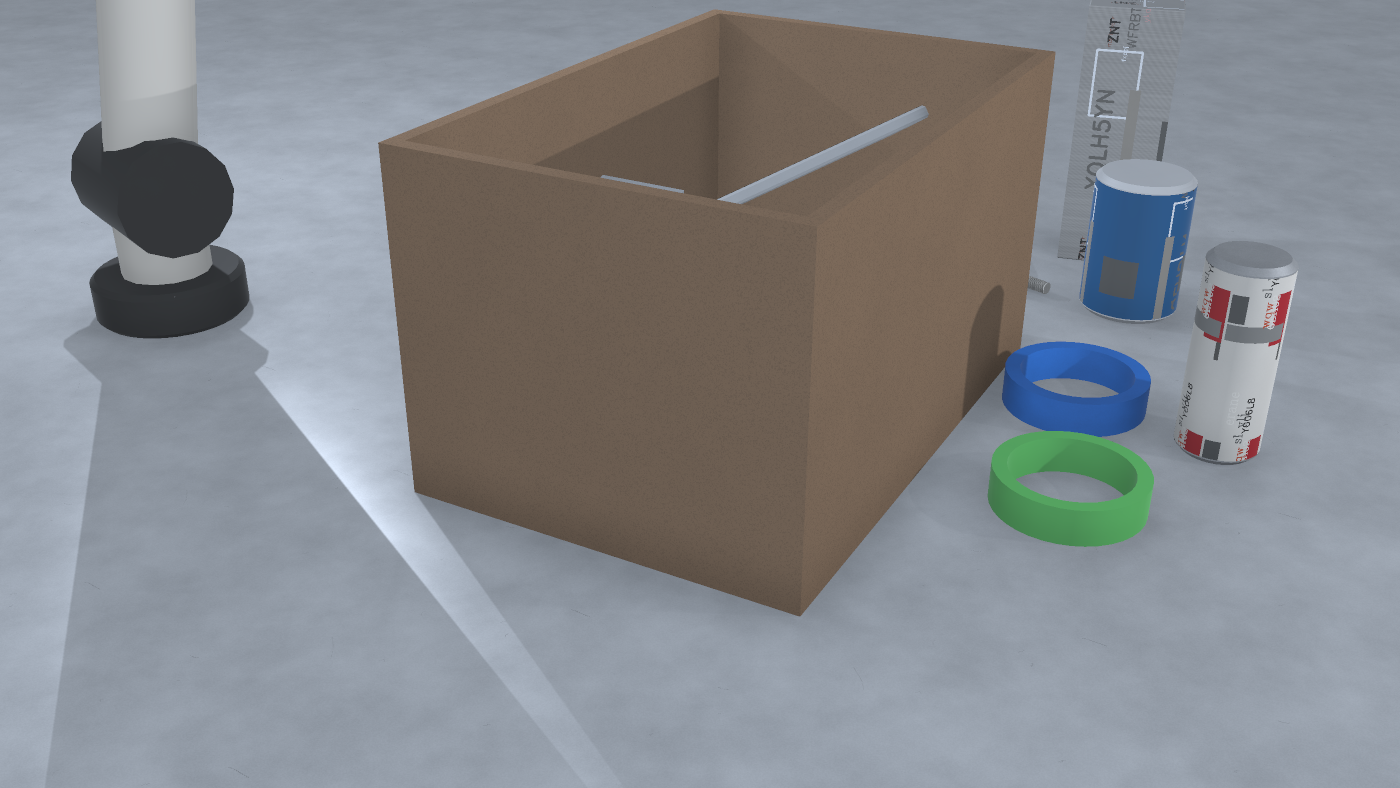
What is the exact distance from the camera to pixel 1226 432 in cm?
88.2

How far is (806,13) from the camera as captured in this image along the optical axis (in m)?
2.045

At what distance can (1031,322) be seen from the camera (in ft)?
3.575

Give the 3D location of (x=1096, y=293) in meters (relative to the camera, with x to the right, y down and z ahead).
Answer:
(0.305, -0.077, 1.090)

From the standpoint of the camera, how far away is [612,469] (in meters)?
0.776

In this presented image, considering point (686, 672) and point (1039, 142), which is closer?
point (686, 672)

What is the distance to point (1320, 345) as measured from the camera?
3.460 feet

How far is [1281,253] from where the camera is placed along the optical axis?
85.7cm

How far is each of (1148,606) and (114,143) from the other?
0.768 metres

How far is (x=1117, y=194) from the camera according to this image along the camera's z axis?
104.9cm

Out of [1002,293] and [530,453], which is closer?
[530,453]

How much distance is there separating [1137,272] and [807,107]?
27.8 centimetres

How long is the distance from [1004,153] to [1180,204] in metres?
0.220

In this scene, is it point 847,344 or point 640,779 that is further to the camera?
point 847,344

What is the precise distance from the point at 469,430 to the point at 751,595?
0.191m

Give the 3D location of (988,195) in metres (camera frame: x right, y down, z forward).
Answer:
(0.180, -0.124, 0.885)

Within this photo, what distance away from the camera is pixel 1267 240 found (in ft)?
4.089
